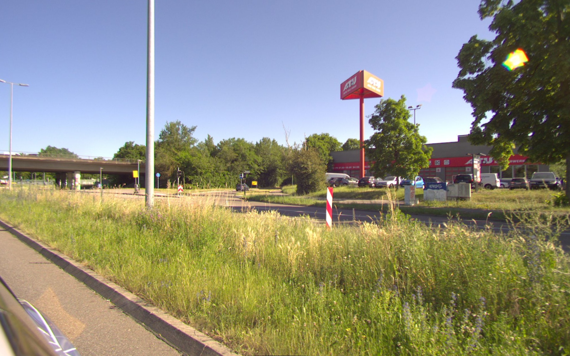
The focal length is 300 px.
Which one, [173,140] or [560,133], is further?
[173,140]

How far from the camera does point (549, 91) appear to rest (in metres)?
16.4

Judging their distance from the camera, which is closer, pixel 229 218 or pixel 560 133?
pixel 229 218

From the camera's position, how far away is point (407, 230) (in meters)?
9.66

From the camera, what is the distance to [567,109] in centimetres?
1446

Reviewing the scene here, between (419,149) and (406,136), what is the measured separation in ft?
5.84

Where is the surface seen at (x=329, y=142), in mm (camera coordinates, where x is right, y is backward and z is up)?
(12573, -76844, 8641)

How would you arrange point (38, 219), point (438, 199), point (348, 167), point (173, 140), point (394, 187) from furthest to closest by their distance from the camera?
point (173, 140)
point (348, 167)
point (394, 187)
point (438, 199)
point (38, 219)

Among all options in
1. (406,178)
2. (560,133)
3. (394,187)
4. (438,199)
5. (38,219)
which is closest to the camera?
(38,219)

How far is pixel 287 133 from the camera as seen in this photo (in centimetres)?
4737

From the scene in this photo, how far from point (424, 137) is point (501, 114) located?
962 centimetres

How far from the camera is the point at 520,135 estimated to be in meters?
18.7

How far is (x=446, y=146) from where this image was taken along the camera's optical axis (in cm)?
5017

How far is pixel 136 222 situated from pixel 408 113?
2702cm

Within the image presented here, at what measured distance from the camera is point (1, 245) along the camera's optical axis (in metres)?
7.10

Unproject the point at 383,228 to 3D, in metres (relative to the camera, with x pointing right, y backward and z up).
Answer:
(3.54, -10.20, -1.72)

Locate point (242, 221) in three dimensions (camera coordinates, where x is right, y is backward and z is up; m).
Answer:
(-1.10, -8.41, -1.22)

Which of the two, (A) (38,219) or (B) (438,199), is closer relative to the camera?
(A) (38,219)

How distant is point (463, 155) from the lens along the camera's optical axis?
4852 cm

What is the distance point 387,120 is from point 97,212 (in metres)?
25.1

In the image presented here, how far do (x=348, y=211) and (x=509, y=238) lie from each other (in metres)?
10.6

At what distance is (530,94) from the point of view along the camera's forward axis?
56.3ft

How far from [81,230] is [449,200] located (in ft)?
77.9
